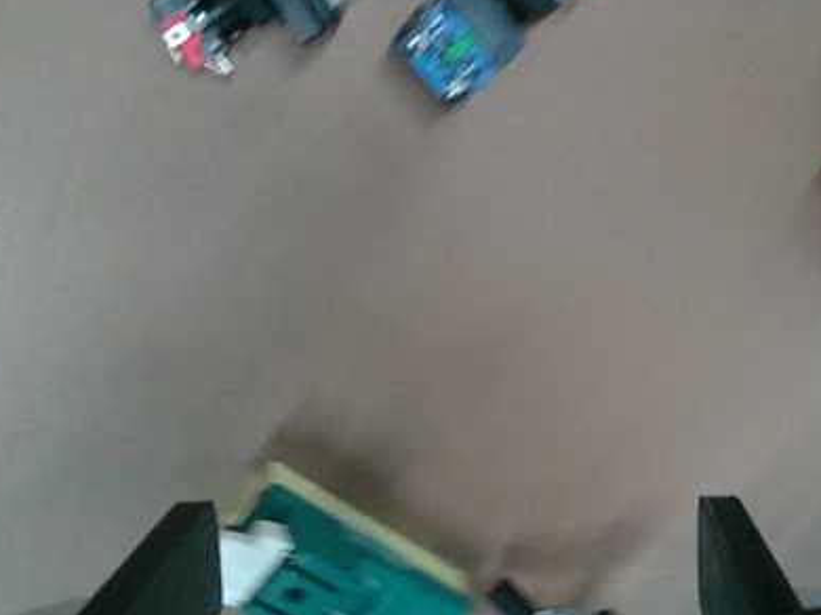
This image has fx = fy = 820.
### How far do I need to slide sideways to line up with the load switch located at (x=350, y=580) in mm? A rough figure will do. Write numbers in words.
fifty-seven millimetres left

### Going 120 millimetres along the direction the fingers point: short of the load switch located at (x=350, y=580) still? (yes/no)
yes

